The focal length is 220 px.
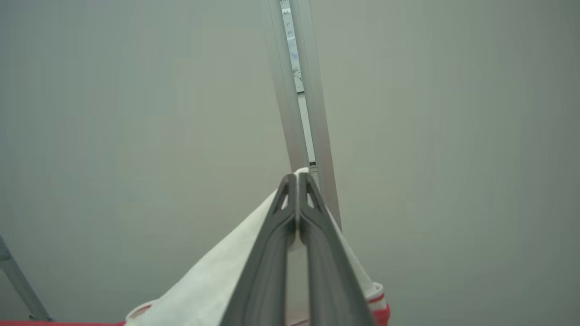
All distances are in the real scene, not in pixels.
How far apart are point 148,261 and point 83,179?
264mm

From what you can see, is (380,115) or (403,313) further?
(403,313)

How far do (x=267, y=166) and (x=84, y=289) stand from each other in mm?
714

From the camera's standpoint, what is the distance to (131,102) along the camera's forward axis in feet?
1.543

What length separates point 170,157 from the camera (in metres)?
0.491

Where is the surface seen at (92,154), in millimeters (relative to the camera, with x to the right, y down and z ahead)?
(-471, -18, 518)

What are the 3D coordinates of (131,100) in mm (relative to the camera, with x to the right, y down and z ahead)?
(-339, -132, 469)

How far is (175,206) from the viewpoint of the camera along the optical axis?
0.521 m

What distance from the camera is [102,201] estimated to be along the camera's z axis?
0.549 metres

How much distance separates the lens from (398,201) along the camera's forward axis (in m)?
0.438

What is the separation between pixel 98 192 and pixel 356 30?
68.2cm

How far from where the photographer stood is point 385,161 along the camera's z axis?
16.60 inches

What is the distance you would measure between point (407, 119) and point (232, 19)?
36.3 cm

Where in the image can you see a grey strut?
(18, 280)

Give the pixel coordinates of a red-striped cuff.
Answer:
[376, 299]

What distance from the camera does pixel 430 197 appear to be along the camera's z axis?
0.427 metres

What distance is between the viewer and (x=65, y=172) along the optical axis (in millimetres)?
542
